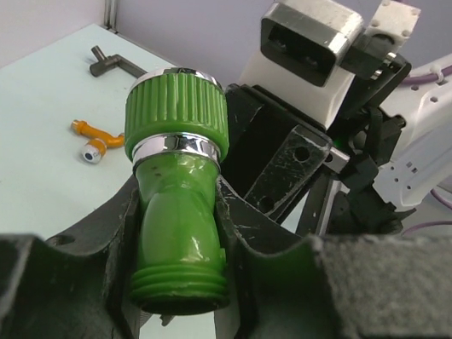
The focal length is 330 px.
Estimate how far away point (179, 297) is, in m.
0.075
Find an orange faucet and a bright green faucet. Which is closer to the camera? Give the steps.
Orange faucet: at (95, 139), depth ≈ 60.8 cm
Bright green faucet: at (176, 186), depth ≈ 9.7 cm
Depths: 9.7 < 60.8
Answer: bright green faucet
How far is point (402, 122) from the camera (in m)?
0.288
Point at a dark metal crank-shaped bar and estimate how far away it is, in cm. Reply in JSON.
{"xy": [113, 63], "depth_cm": 79.7}
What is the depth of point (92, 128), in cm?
64.1
